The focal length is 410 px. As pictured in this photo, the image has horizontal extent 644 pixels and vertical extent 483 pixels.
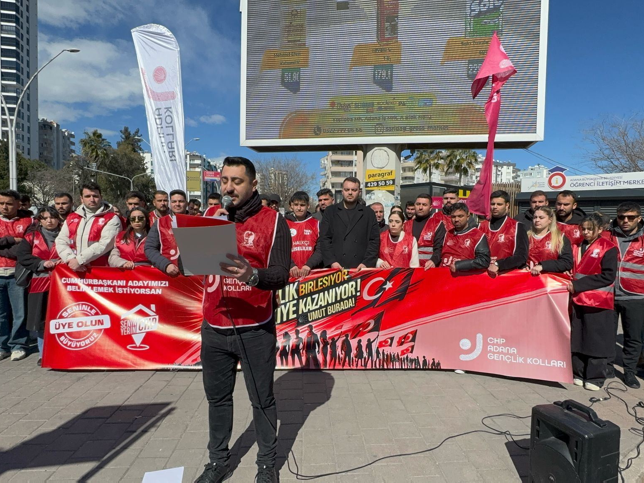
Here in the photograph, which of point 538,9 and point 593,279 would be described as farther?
point 538,9

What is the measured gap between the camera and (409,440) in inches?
121

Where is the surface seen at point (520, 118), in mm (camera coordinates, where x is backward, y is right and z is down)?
(-11800, 5819, -3598)

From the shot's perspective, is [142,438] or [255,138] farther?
[255,138]

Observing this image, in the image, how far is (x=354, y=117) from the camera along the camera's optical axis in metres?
13.1

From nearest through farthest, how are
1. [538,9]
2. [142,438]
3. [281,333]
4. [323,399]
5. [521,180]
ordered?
[142,438] < [323,399] < [281,333] < [538,9] < [521,180]

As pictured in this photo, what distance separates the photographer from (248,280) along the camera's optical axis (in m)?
2.22

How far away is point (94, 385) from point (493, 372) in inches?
160

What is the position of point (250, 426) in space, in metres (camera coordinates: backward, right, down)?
(-3.33, -0.57, 1.49)

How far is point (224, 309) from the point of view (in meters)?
2.49

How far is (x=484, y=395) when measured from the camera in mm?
3861

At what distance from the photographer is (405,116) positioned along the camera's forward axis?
12.6 meters

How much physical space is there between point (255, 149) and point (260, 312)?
13.0 meters

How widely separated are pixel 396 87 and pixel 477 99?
8.20ft

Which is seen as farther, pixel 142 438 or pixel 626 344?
pixel 626 344

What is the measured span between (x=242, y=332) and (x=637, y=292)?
430 centimetres

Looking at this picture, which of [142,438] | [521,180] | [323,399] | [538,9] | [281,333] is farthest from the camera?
[521,180]

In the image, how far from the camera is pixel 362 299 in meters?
4.55

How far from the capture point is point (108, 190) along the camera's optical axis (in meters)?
44.3

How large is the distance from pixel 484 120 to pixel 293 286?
33.6 feet

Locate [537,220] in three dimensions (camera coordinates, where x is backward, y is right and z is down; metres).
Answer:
(-4.37, 2.35, -0.23)

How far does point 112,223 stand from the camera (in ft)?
15.8

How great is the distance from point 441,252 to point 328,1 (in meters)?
11.2
